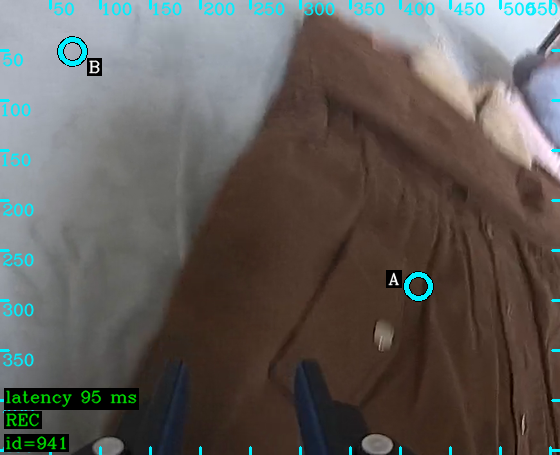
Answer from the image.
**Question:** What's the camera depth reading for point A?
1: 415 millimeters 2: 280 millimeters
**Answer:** 2

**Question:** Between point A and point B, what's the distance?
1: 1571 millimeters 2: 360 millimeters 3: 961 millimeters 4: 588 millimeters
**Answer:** 2

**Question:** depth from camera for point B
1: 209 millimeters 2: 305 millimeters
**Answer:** 2

